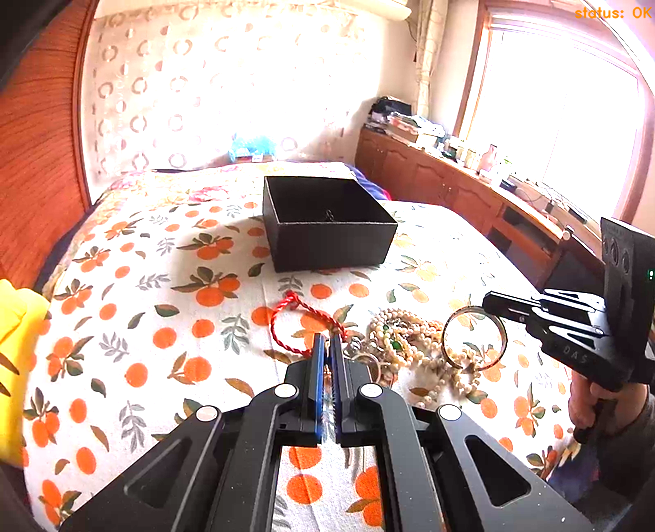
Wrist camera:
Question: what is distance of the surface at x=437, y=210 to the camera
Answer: Estimated at 0.475 m.

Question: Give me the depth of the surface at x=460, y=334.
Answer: It's about 0.227 m away.

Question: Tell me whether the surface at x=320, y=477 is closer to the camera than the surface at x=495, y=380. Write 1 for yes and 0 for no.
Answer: 1

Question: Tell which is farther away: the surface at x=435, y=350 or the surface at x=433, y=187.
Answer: The surface at x=433, y=187 sits farther back.

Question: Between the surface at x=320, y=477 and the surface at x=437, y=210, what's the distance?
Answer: Somewhere around 0.502 m.

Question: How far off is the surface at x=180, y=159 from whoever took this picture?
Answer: Close to 1.589 m.

